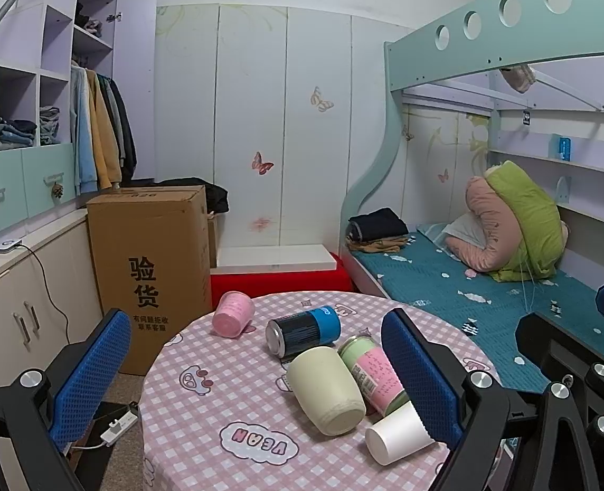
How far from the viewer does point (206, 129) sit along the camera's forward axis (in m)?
1.678

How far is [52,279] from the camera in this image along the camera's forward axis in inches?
31.79

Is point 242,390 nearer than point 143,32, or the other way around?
point 242,390

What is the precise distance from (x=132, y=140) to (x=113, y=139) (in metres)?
0.290

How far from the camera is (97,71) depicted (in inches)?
53.07

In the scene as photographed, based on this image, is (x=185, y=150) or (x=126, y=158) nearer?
(x=126, y=158)

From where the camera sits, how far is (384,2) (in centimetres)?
163.3

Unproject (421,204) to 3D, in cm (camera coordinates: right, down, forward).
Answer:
(80.7, -26.0, 206.9)

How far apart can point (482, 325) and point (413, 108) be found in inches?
55.03

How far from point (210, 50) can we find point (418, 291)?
165.8cm

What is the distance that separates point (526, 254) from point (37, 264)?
200.2 centimetres

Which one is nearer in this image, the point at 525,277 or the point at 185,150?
the point at 525,277

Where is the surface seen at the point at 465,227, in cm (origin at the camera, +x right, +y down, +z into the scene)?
(94.5, -8.7, 168.9)

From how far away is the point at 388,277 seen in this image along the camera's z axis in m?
1.485

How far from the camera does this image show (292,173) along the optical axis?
1860 millimetres

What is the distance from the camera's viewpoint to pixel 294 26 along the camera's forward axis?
1.583 m

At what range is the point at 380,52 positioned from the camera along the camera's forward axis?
1.723 meters
